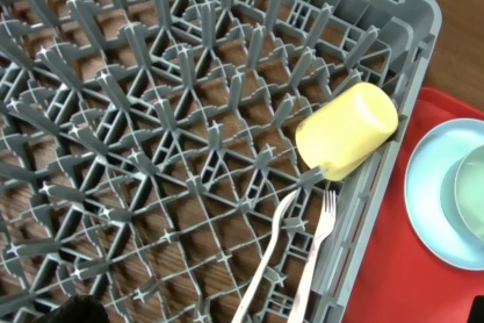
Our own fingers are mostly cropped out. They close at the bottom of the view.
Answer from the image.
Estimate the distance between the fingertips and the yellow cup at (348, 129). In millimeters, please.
276 millimeters
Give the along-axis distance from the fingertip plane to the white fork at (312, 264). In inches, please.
9.8 inches
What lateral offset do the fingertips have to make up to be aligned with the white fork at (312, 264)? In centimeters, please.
2.7 centimeters right
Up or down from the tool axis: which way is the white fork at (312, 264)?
down
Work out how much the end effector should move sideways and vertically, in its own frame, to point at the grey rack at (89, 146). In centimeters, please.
19.2 centimeters left; 5.7 centimeters down
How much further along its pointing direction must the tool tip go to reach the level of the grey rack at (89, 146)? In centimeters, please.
27.0 centimeters
